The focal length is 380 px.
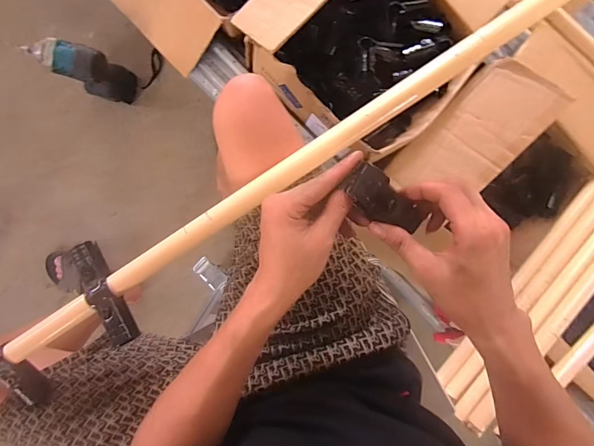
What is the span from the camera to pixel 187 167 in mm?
990

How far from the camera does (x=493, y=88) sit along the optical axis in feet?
2.279

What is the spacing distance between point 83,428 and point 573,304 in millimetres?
764

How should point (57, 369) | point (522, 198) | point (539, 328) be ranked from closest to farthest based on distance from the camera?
1. point (57, 369)
2. point (539, 328)
3. point (522, 198)

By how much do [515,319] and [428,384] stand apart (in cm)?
33.3

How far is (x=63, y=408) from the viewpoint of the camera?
1.486ft

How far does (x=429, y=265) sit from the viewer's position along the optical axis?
329mm

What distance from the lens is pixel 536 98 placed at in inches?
26.43

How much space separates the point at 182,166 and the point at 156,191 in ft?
0.314

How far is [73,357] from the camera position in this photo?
511 millimetres

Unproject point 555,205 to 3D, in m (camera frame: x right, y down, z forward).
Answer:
(0.495, -0.034, 0.784)

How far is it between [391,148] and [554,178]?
1.102 ft

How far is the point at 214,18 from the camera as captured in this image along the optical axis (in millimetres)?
684

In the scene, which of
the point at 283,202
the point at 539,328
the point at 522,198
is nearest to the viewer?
the point at 283,202

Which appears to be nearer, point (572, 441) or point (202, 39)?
point (572, 441)

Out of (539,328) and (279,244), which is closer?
(279,244)

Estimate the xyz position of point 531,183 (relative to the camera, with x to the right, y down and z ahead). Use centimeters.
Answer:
(46.0, -7.9, 79.9)

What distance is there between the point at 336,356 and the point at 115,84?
2.414 feet

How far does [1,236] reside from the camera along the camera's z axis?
3.058 feet

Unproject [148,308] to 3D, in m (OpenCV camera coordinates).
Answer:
(-0.369, 0.213, 0.905)

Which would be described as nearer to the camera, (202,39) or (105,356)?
(105,356)

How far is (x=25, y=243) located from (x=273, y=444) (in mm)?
981

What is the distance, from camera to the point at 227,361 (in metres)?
0.351
